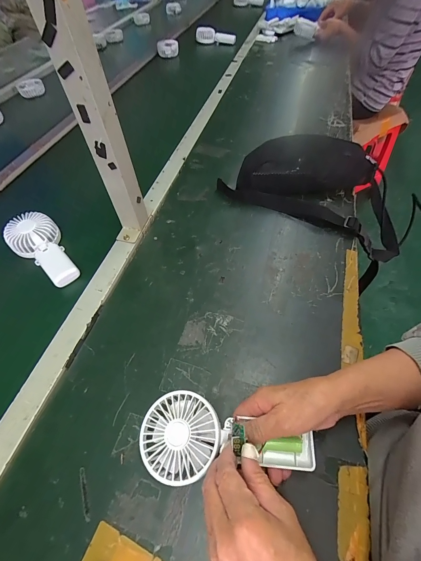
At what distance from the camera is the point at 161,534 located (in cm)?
27.3

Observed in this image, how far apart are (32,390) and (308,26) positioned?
158.2cm

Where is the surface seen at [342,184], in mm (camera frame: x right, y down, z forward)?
(277, -203, 554)

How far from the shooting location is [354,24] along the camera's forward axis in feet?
3.447

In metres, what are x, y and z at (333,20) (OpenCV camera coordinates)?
(0.489, -1.031, 1.039)

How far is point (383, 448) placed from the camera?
1.030 feet

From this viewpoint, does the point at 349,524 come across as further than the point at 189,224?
No

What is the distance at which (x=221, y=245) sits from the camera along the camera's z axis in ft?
1.625

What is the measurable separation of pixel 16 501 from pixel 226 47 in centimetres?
161.7

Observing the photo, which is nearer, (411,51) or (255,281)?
(255,281)

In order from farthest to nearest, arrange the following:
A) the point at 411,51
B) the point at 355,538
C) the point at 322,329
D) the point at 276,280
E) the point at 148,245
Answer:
the point at 411,51, the point at 148,245, the point at 276,280, the point at 322,329, the point at 355,538

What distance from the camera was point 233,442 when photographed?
259mm

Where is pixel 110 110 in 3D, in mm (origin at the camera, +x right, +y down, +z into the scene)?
(-139, -236, 364)

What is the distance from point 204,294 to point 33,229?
0.343m

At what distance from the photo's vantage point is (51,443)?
0.324m

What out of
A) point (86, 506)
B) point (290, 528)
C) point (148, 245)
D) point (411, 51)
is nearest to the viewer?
point (290, 528)

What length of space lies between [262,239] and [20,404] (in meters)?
0.449

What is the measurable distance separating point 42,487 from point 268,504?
26.0cm

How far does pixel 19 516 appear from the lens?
286mm

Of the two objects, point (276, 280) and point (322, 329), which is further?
point (276, 280)

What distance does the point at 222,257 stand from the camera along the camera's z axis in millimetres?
479

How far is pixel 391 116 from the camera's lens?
3.875 feet

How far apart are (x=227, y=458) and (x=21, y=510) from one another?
0.245 metres
